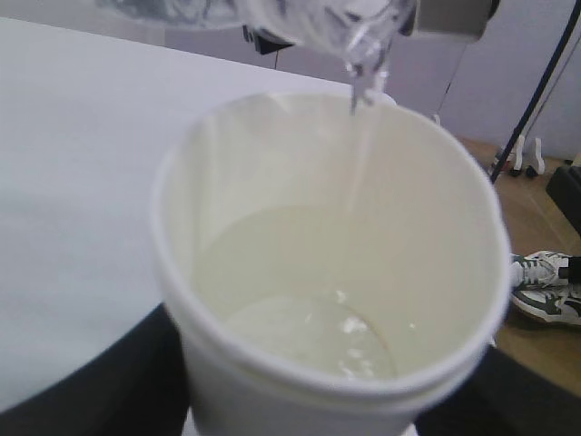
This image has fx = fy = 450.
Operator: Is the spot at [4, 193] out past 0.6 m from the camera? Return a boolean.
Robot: False
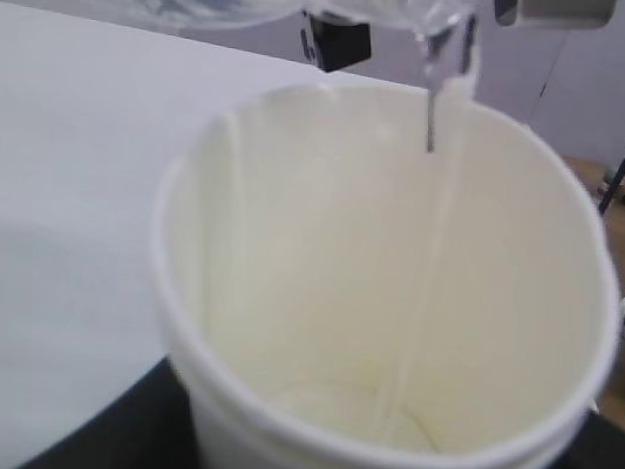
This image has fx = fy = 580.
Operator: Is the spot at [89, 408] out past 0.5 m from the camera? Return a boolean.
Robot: False
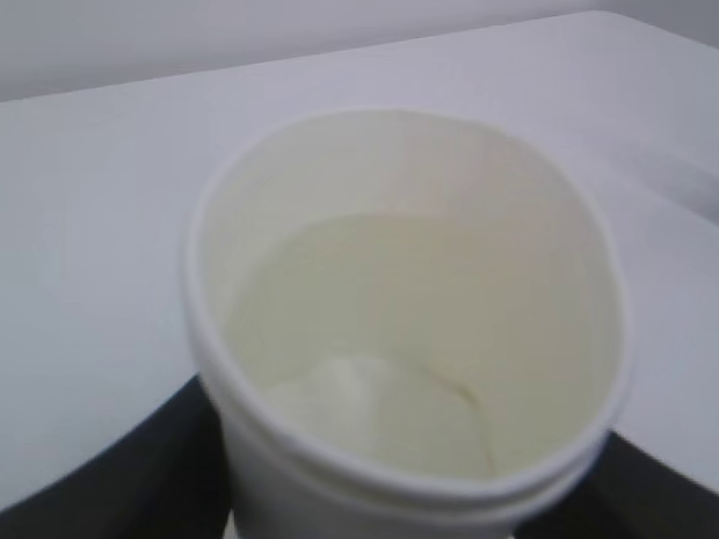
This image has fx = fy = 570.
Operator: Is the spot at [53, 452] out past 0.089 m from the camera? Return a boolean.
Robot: True
